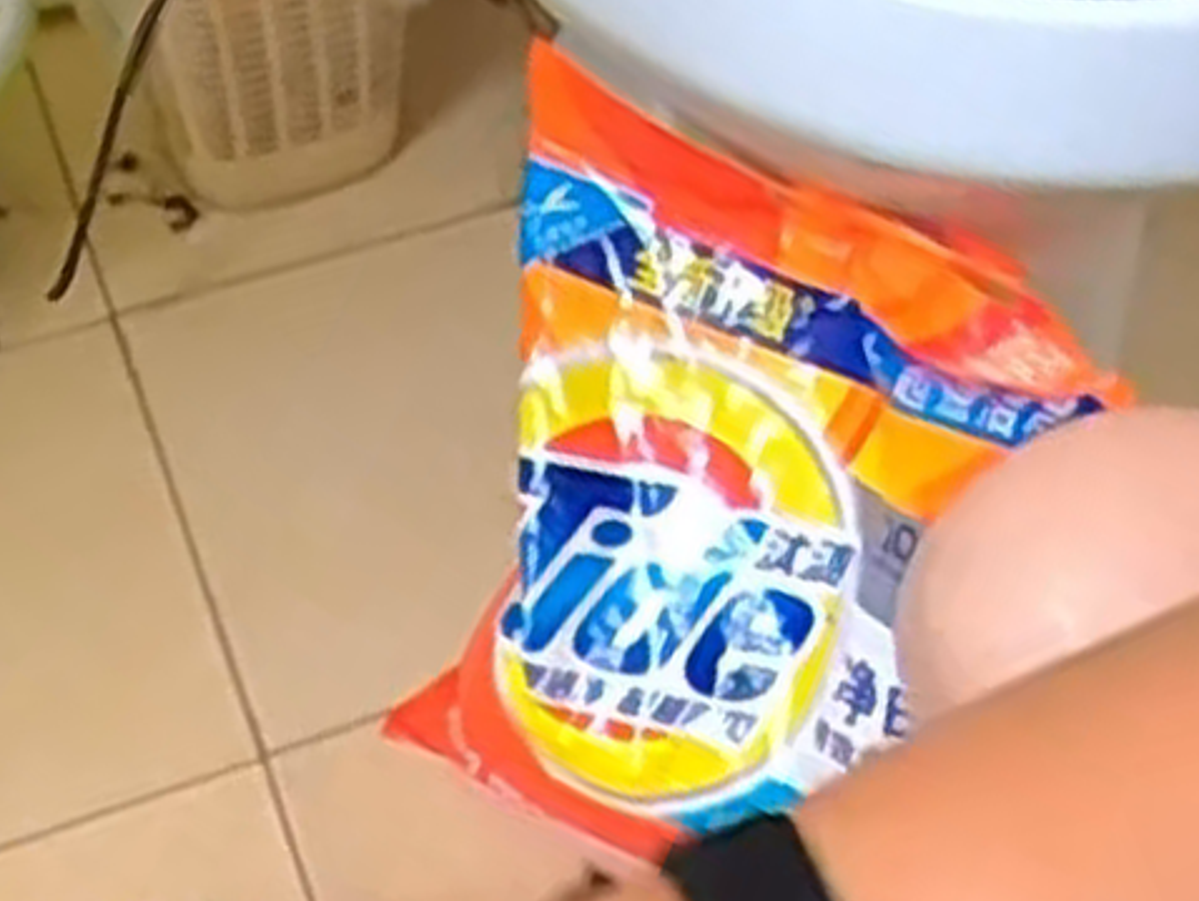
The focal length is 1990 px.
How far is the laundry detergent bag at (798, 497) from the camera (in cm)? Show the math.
Endpoints: (859, 201), (568, 832)
Actual size ≈ 26.8 cm
Size in pixels = sqrt((859 - 568)^2 + (832 - 201)^2) = 695 px
Depth = focal length * actual size / size in pixels = 1990 * 26.8 / 695 = 76.7 cm
